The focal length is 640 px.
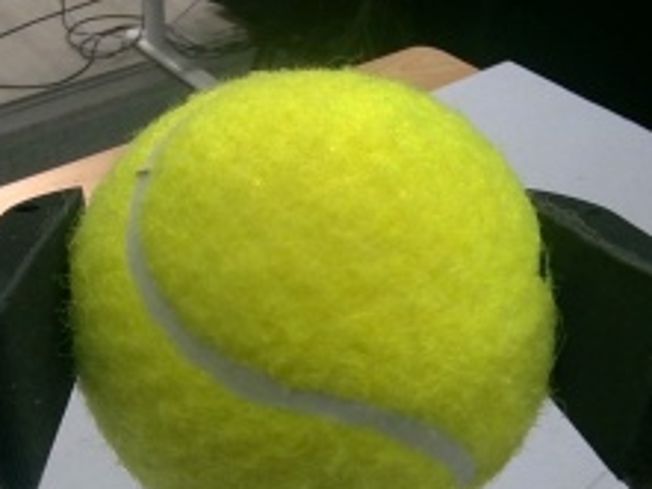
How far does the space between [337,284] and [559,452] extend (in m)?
0.282

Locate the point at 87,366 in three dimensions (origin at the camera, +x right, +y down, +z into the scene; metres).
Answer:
(-0.035, 0.018, 0.089)

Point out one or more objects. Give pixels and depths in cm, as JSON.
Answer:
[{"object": "tennis ball", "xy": [314, 301], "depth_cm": 7.8}]

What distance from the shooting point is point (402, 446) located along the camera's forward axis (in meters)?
0.081

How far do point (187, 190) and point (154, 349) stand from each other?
2.1 cm

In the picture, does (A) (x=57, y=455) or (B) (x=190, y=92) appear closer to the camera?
(A) (x=57, y=455)

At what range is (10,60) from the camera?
1941mm

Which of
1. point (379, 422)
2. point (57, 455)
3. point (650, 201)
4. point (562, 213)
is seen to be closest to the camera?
point (379, 422)

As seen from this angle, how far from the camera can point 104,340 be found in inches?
3.37

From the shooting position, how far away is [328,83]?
9.3 centimetres

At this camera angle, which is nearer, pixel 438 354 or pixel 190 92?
pixel 438 354

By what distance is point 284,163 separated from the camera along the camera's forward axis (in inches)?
3.23

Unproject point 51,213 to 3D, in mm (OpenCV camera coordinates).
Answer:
(-43, -5, 96)

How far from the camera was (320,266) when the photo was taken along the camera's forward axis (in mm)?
79

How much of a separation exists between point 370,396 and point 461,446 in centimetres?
1.6

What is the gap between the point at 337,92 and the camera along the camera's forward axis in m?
0.091

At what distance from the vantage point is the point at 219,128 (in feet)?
0.281

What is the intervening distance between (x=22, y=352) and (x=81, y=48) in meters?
2.212
